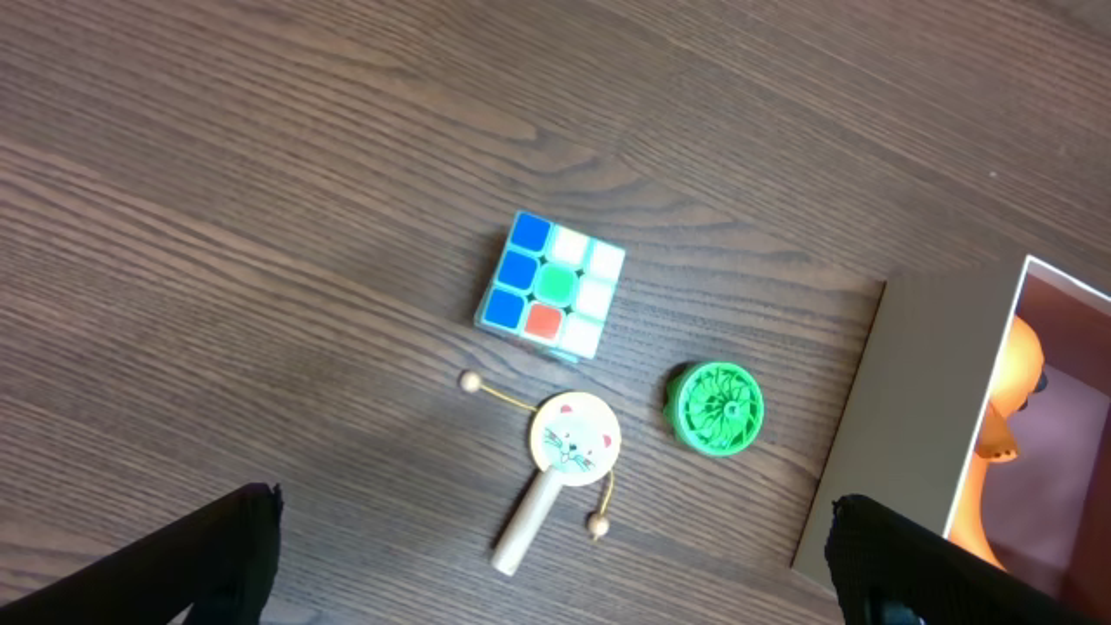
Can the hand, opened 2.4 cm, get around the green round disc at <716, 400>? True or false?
False

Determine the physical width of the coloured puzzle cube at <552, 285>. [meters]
About 0.06 m

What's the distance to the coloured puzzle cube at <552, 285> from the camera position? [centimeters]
About 26 cm

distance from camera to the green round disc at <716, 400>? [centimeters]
About 31 cm

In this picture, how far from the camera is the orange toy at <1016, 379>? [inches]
About 12 in

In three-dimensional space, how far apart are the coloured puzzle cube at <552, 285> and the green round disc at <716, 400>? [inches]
About 5 in

